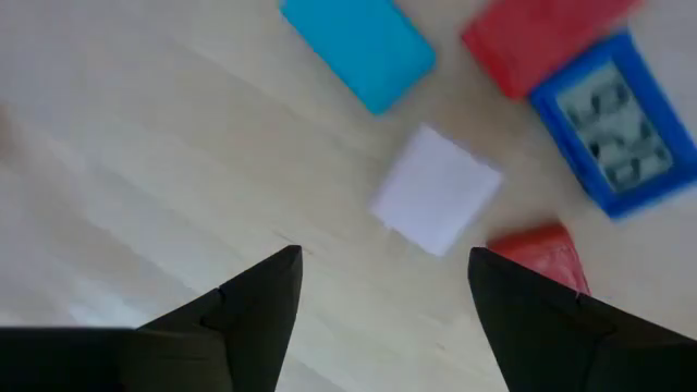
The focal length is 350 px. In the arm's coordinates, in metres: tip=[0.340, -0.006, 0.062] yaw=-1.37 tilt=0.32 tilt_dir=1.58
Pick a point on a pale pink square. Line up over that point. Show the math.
Pale pink square: pixel (437, 204)
Going straight down, the gripper lands at: (409, 213)
Error right in the picture ≈ 0.011 m
Error up in the picture ≈ 0.005 m
Picture right, in the arm's axes = (cos(yaw), sin(yaw)) = (cos(-1.37), sin(-1.37)) = (0.199, -0.980)
Picture up, in the arm's axes = (-sin(yaw), cos(yaw)) = (0.980, 0.199)
Move = error right × picture right + error up × picture up = 0.011 × (0.199, -0.980) + 0.005 × (0.980, 0.199) = (0.007, -0.010) m
Target = tip + move = (0.340, -0.006) + (0.007, -0.010) = (0.347, -0.016) m
Distance to move = √(0.007² + (-0.010)²) = 0.012 m
Lined up before moving (within 0.02 m)? 0.012 < 0.02, so yes
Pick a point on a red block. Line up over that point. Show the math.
Red block: pixel (543, 254)
Going straight down, the gripper lands at: (409, 213)
Error right in the picture ≈ 0.058 m
Error up in the picture ≈ -0.018 m
Picture right, in the arm's axes = (cos(yaw), sin(yaw)) = (cos(-1.37), sin(-1.37)) = (0.199, -0.980)
Picture up, in the arm's axes = (-sin(yaw), cos(yaw)) = (0.980, 0.199)
Move = error right × picture right + error up × picture up = 0.058 × (0.199, -0.980) + (-0.018) × (0.980, 0.199) = (-0.006, -0.060) m
Target = tip + move = (0.340, -0.006) + (-0.006, -0.060) = (0.334, -0.066) m
Distance to move = √((-0.006)² + (-0.060)²) = 0.060 m
Lined up before moving (within 0.02 m)? 0.060 ≥ 0.02, so no
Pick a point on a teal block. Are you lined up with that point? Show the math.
Teal block: pixel (362, 44)
Going straight down, the gripper lands at: (409, 213)
Error right in the picture ≈ -0.023 m
Error up in the picture ≈ 0.070 m
Picture right, in the arm's axes = (cos(yaw), sin(yaw)) = (cos(-1.37), sin(-1.37)) = (0.199, -0.980)
Picture up, in the arm's axes = (-sin(yaw), cos(yaw)) = (0.980, 0.199)
Move = error right × picture right + error up × picture up = -0.023 × (0.199, -0.980) + 0.070 × (0.980, 0.199) = (0.064, 0.036) m
Target = tip + move = (0.340, -0.006) + (0.064, 0.036) = (0.404, 0.030) m
Distance to move = √(0.064² + 0.036²) = 0.073 m
Lined up (within 0.02 m)? 0.073 ≥ 0.02, so no
